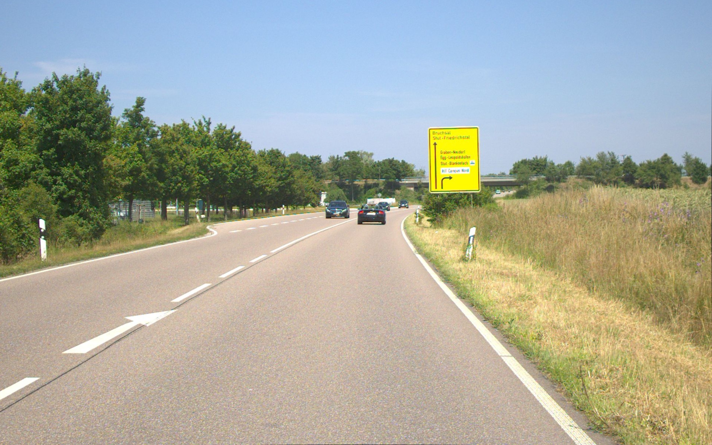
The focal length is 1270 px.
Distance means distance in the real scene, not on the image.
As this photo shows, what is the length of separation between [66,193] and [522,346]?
101 ft

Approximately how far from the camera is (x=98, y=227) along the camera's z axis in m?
41.2

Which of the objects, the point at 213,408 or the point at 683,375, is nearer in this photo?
the point at 213,408

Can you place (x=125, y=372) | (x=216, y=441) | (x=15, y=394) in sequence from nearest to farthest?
(x=216, y=441) < (x=15, y=394) < (x=125, y=372)

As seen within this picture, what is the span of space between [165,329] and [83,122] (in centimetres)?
2845

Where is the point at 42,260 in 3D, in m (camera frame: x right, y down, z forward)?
(-7.05, 0.96, 28.79)

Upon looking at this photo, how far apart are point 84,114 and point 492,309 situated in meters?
27.3

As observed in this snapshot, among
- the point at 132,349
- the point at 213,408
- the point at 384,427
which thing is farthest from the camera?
the point at 132,349

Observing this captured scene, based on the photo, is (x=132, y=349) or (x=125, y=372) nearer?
(x=125, y=372)

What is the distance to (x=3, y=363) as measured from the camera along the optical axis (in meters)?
11.6

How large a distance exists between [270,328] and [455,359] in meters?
3.33

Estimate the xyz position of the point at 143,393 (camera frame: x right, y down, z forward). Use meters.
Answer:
(-1.64, 1.36, 9.93)

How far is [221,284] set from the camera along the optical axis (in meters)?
22.3

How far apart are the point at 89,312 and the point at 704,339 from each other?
311 inches

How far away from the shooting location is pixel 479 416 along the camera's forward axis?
9.02m

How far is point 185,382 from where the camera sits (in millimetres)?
10561

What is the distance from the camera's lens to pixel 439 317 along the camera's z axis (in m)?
16.5

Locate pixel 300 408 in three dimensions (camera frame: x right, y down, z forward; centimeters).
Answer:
(-38, 138, 926)

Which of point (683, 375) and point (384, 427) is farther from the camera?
point (683, 375)

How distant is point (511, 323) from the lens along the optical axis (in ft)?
49.9

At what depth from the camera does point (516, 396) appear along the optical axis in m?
9.97

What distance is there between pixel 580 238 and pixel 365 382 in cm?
1702

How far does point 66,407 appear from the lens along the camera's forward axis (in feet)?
30.2
